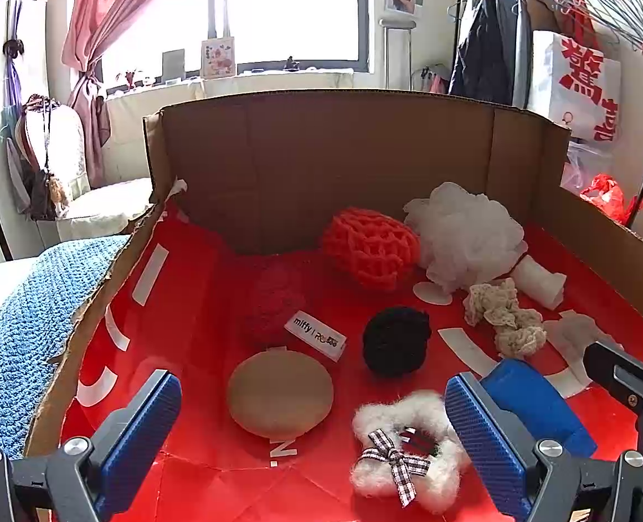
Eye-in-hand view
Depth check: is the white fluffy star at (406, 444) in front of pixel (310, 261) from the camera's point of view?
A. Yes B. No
A
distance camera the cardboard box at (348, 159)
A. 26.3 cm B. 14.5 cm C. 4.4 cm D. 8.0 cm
A
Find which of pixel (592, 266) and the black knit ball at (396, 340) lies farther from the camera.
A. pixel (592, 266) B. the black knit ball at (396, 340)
A
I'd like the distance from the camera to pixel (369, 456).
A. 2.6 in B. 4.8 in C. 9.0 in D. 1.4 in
B
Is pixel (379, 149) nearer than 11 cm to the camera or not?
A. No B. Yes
A
